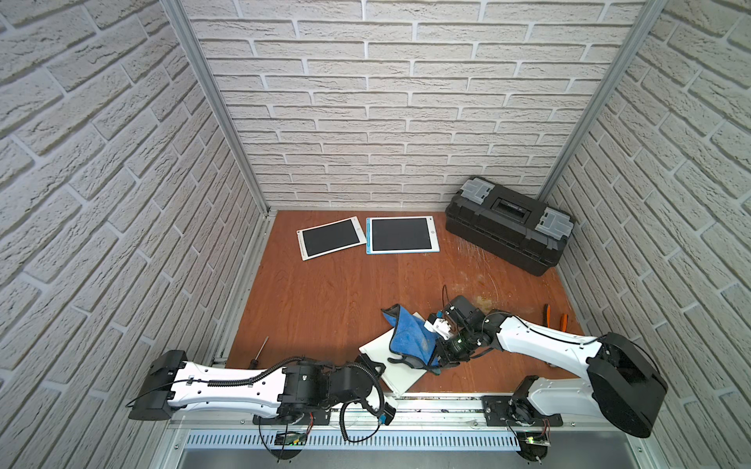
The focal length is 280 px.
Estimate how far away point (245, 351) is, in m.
0.854
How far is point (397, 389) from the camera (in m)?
0.704
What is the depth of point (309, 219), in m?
1.197
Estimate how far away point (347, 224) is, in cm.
118.4
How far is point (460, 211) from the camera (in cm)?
103.6
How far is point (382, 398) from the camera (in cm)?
55.8
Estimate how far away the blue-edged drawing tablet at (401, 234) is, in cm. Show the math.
Opposite edges: (365, 235), (437, 234)
Physical size ≈ 29.1 cm
Apparent size = √((437 - 365)² + (235 - 234)²) = 72 px
Distance from the camera = focal length · physical size / apparent size = 280 · 29.1 / 72 = 113.2 cm
